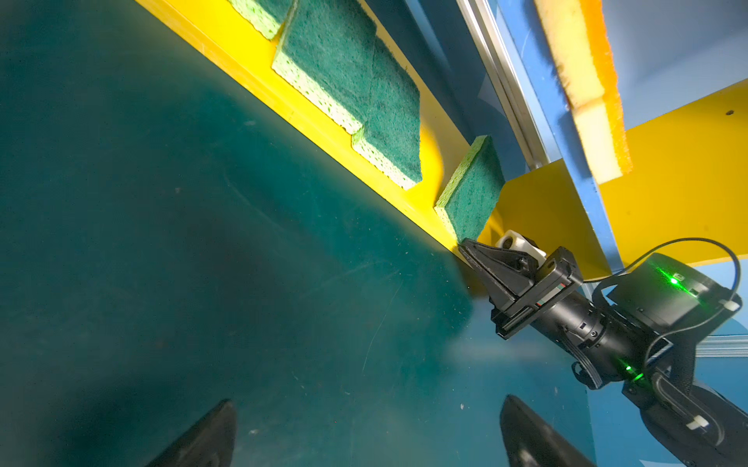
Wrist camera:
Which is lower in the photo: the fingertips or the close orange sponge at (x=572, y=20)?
In the photo, the fingertips appear lower than the close orange sponge at (x=572, y=20).
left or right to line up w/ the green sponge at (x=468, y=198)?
Right, no doubt.
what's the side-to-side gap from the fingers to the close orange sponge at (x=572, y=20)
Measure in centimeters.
9.4 cm to the right or so.
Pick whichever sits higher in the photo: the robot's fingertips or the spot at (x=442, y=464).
In the photo, the robot's fingertips appear higher than the spot at (x=442, y=464).
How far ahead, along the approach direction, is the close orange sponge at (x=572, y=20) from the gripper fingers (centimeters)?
8.8 cm from the fingertips.
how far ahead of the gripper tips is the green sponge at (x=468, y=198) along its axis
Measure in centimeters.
23.1 cm more.
